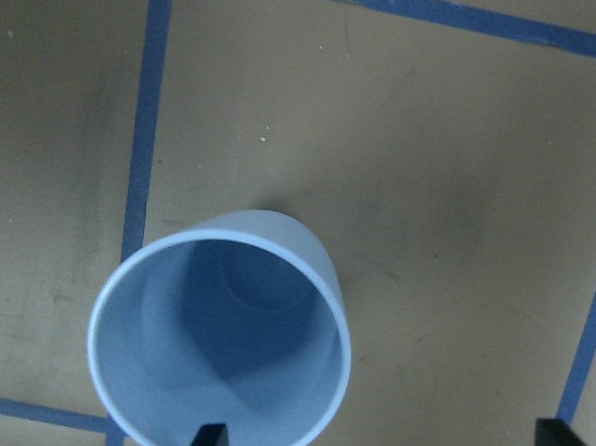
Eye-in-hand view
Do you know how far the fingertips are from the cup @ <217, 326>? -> approx 102 mm
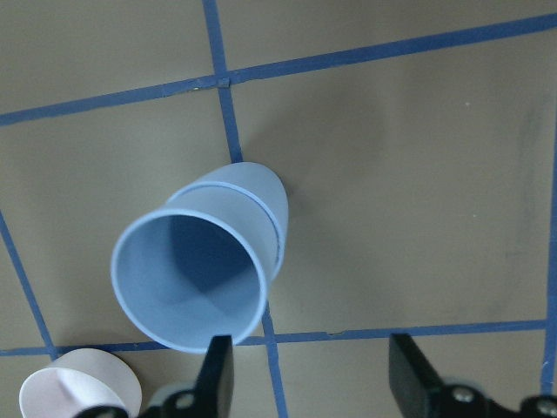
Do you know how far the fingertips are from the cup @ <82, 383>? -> approx 377 mm
